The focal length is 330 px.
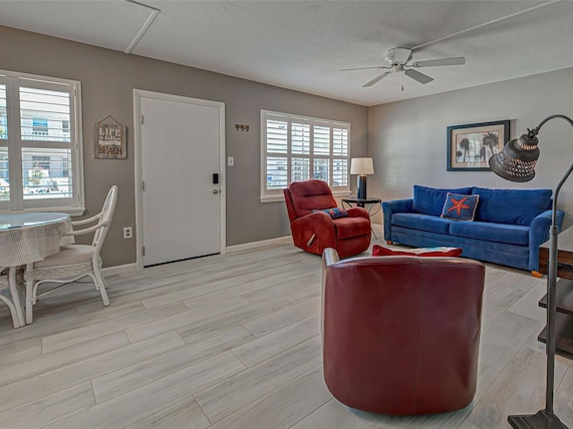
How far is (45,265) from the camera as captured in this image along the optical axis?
2.43 meters

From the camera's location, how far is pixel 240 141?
4.48 metres

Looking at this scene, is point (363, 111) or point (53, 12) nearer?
point (53, 12)

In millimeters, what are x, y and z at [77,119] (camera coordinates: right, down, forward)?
(-2078, -944, 3232)

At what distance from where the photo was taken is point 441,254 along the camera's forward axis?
1462mm

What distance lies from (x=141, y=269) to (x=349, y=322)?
300 cm

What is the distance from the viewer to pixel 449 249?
4.99 feet

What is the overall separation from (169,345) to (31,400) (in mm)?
720

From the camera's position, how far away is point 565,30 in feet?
9.60

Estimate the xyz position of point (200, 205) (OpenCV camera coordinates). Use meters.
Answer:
(-1.10, -0.11, 4.16)

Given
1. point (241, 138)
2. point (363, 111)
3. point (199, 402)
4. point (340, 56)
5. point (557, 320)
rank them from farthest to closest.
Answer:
point (363, 111) → point (241, 138) → point (340, 56) → point (557, 320) → point (199, 402)

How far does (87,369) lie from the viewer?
186 cm

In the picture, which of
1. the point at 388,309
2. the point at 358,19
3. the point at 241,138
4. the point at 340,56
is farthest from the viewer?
the point at 241,138

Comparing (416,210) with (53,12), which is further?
(416,210)

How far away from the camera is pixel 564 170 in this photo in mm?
4191

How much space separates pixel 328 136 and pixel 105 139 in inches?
139

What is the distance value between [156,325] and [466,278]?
206cm

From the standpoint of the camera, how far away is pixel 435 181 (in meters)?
5.41

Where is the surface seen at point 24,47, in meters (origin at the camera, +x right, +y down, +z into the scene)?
(-2.38, -1.52, 2.95)

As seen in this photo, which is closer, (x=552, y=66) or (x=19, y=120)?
(x=19, y=120)

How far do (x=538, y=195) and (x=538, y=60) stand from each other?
1534 mm

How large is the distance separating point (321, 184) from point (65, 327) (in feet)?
11.9

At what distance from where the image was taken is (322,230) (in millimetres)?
4118
